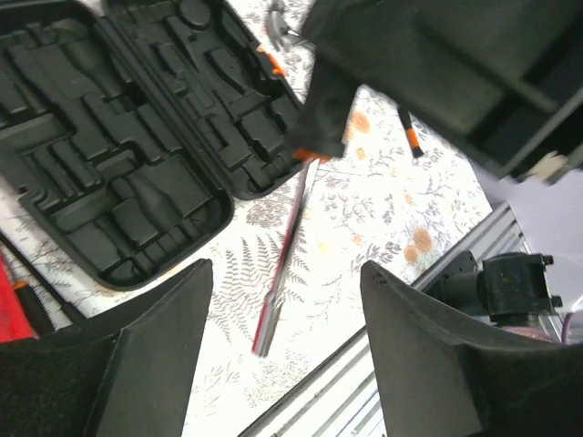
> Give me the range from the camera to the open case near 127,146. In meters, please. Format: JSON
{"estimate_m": 0.317}
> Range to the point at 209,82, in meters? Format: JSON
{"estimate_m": 0.396}
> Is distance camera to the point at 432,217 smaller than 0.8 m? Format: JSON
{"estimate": true}
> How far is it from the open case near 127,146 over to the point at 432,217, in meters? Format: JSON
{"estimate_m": 0.455}
